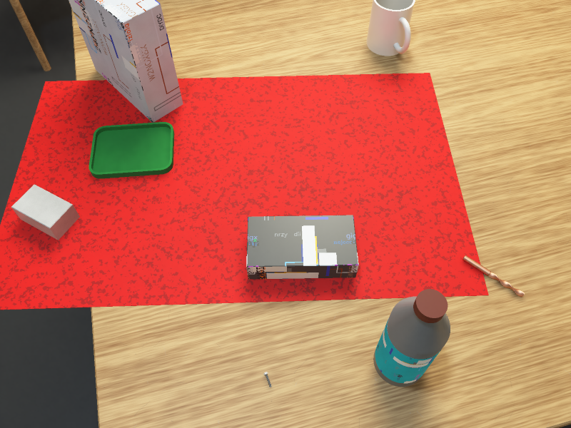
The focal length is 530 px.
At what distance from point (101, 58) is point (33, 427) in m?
0.950

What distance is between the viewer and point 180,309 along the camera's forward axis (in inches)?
27.01

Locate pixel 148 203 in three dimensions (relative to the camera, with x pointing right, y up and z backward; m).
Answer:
(-0.202, 0.015, -0.777)

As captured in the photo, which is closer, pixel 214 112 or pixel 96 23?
pixel 96 23

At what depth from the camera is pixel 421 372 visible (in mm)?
590

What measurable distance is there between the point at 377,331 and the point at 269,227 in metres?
0.195

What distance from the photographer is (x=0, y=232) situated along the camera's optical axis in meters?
0.750

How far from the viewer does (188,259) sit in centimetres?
72.6

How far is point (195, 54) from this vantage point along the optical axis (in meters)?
0.959

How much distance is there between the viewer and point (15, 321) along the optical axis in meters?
1.450

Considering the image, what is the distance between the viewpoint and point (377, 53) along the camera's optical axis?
95.7 cm

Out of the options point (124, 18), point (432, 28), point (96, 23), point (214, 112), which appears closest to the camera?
point (124, 18)

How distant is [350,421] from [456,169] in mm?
415

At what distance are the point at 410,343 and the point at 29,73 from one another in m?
1.950

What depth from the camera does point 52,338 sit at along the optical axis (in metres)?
1.423

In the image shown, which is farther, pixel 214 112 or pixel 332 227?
pixel 214 112

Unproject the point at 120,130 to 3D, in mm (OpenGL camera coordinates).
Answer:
(-266, 135, -852)

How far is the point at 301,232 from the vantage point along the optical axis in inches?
27.79

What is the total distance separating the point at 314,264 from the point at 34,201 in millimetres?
403

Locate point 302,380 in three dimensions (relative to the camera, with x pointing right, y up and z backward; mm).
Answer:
(21, -201, -635)

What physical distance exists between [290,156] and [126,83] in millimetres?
290

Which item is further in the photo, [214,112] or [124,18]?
[214,112]

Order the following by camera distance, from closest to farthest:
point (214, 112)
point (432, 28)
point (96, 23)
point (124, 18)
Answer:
point (124, 18) < point (96, 23) < point (214, 112) < point (432, 28)
